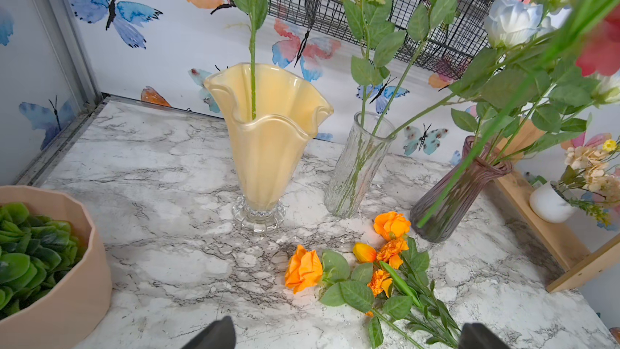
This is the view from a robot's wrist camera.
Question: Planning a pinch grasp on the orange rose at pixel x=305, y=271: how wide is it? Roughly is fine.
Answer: 5 centimetres

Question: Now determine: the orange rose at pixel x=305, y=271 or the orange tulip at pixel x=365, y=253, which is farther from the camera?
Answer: The orange tulip

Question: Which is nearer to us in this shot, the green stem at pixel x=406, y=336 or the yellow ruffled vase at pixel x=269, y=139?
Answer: The yellow ruffled vase

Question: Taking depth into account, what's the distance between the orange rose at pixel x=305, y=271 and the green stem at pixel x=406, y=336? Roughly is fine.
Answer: 18 centimetres

